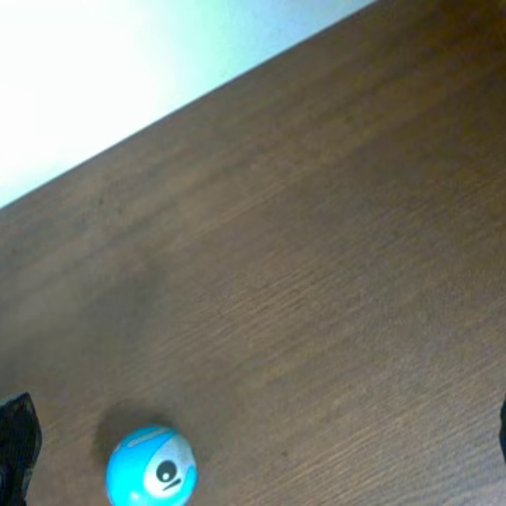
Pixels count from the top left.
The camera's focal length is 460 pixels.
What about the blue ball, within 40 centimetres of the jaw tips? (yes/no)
Yes

